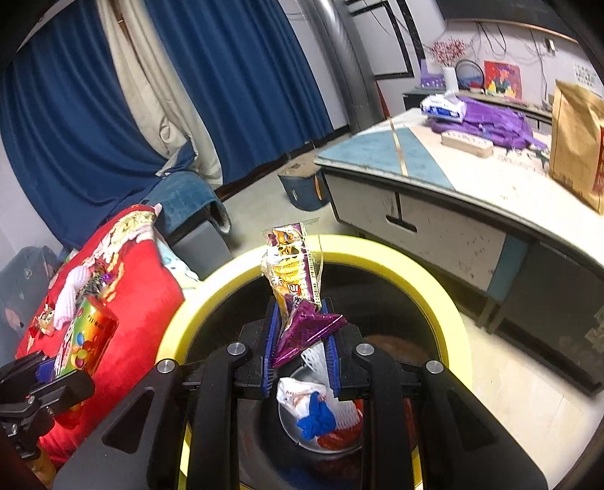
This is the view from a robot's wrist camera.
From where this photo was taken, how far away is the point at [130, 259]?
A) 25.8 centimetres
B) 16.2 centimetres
A)
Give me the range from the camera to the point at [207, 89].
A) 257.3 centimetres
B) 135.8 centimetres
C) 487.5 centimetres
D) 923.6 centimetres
B)
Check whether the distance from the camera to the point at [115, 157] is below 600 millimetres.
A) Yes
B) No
B)
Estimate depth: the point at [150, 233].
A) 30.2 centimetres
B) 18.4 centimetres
A)
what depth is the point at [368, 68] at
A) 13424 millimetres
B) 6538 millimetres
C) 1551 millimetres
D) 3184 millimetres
C)
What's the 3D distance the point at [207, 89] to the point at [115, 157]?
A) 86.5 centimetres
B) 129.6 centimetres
A)
